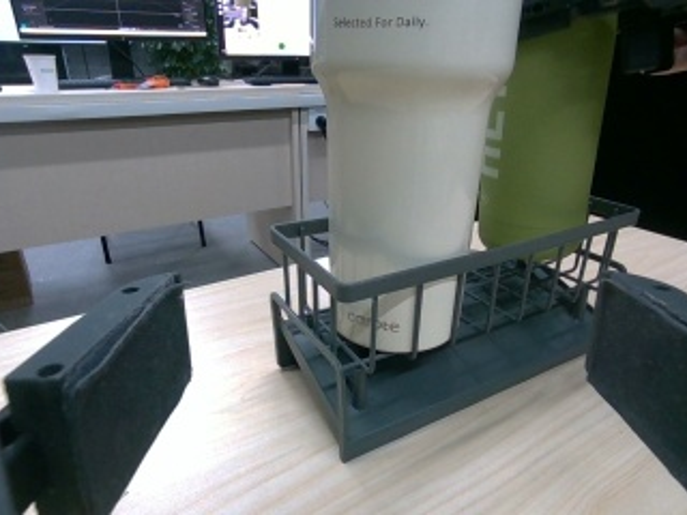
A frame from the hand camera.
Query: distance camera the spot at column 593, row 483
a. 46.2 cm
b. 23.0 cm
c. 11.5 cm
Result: b.
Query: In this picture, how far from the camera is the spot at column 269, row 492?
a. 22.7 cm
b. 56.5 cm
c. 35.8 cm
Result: a.
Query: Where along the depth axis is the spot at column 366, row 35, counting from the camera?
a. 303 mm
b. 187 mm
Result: b.
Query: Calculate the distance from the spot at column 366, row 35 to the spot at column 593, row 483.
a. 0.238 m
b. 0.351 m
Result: a.
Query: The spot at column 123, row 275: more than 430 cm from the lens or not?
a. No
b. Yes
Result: a.
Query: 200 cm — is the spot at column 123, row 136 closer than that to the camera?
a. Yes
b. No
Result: a.
